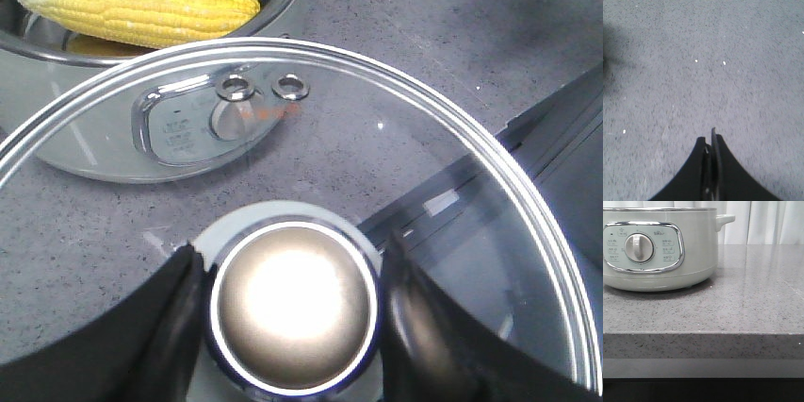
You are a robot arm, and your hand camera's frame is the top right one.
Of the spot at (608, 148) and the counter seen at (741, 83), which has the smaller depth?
spot at (608, 148)

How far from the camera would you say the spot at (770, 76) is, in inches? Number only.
15.1

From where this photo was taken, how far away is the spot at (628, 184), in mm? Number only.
274

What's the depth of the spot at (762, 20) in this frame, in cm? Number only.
46.3

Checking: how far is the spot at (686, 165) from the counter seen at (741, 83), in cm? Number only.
29.9

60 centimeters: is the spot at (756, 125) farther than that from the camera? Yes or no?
no

